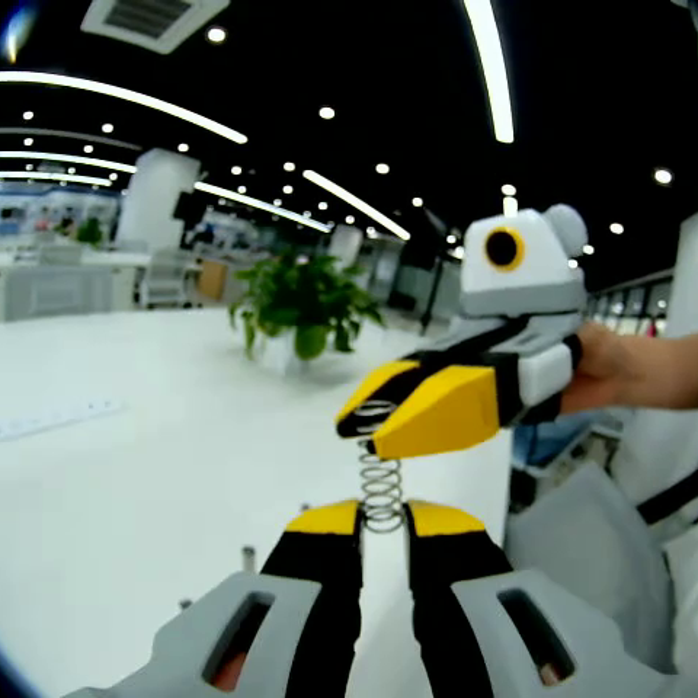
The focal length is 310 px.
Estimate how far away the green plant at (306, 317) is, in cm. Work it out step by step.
True size ≈ 22.6 cm
Edge pixels: (304, 359), (309, 259)
Size in the image = sqrt((309 - 304)^2 + (359 - 259)^2) = 100 px
Depth = focal length * true size / size in the image = 310 * 22.6 / 100 = 70.1 cm
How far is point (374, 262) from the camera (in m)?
5.389
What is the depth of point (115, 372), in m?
0.448
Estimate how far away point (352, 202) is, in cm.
527.2
